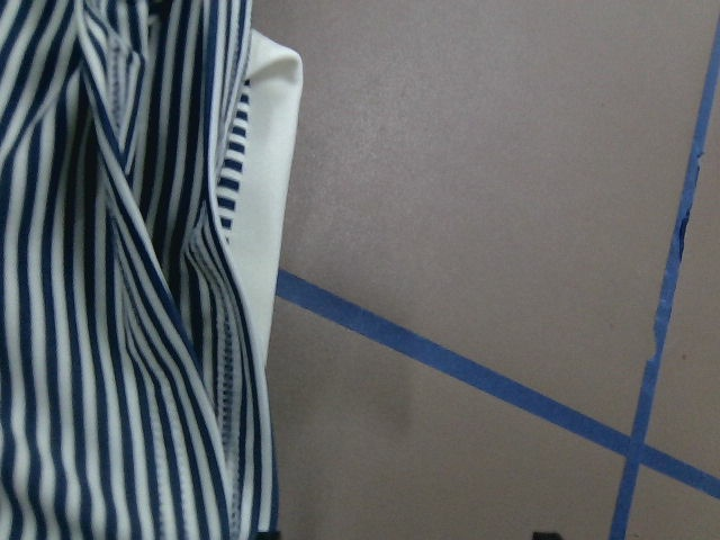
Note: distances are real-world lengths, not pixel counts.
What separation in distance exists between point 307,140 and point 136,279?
8.6cm

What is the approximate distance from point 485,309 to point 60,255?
0.543ft

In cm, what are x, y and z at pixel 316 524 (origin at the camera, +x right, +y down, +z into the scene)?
(-1.6, 9.3, 18.9)

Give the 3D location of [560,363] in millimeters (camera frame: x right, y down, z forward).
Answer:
(94, 45, 245)

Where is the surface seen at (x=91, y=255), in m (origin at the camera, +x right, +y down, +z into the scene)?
(-0.084, -0.004, 0.161)

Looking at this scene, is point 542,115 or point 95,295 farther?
point 542,115

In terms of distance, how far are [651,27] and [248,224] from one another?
0.910 ft

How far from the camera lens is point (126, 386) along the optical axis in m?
0.163

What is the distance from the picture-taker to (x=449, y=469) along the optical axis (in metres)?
0.214

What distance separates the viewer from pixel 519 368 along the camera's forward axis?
0.770ft

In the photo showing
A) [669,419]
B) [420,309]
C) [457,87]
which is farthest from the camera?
[669,419]

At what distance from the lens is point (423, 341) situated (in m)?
0.216

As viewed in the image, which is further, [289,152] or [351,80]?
[351,80]

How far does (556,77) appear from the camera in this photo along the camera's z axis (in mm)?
268

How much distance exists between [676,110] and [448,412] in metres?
0.231

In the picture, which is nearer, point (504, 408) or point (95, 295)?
point (95, 295)

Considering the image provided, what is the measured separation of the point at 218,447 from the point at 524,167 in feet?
0.606

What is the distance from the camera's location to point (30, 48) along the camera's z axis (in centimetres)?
16.1

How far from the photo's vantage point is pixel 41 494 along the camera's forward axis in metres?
0.155

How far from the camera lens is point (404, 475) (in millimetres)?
205

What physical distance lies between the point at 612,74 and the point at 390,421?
0.225m

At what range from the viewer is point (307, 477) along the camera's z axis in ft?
0.623

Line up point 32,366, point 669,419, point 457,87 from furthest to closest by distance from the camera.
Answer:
point 669,419 > point 457,87 > point 32,366
